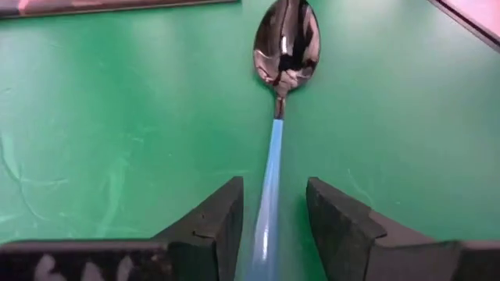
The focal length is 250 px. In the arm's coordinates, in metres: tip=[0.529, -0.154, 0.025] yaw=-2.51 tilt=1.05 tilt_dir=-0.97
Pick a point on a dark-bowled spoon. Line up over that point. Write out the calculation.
Dark-bowled spoon: at (283, 70)
Spot straight below the gripper: (273, 197)
Offset right in the picture ≈ 0.007 m
Offset up in the picture ≈ 0.073 m
Picture right, in the arm's axes = (cos(yaw), sin(yaw)) = (cos(-2.51), sin(-2.51)) = (-0.807, -0.590)
Picture up, in the arm's axes = (-sin(yaw), cos(yaw)) = (0.590, -0.807)
Move = offset right × picture right + offset up × picture up = 0.007 × (-0.807, -0.590) + 0.073 × (0.590, -0.807) = (0.037, -0.063) m
Goal = tip + move = (0.529, -0.154) + (0.037, -0.063) = (0.566, -0.217) m
Length of the move = √(0.037² + (-0.063)²) = 0.073 m
Lined up to begin with (within 0.02 m)? 0.073 ≥ 0.02, so no
